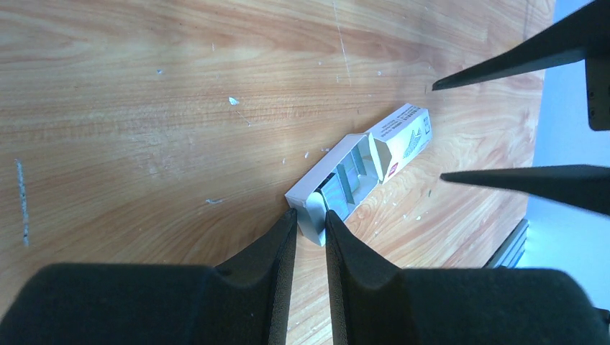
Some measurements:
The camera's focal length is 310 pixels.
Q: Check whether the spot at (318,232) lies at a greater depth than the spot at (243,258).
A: Yep.
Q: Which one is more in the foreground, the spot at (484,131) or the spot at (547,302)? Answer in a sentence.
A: Between the spot at (547,302) and the spot at (484,131), the nearer to the camera turns out to be the spot at (547,302).
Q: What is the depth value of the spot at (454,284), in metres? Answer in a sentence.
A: The spot at (454,284) has a depth from the camera of 0.033 m.
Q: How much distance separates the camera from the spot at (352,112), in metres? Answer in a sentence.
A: The range from the camera to the spot at (352,112) is 0.175 m.
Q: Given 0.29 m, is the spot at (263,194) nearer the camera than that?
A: Yep.
